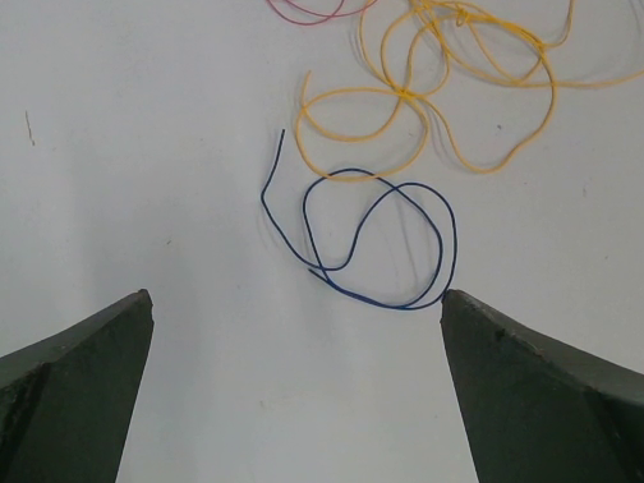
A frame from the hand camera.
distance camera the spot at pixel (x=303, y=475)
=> 12.8 in.
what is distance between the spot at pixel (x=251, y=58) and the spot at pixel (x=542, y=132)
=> 8.9 in.
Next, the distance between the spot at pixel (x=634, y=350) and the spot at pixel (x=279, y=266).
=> 10.5 in.
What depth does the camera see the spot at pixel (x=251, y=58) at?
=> 14.2 in.
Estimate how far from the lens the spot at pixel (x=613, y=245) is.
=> 15.0 in.
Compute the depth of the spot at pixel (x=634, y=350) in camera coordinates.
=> 14.6 in.
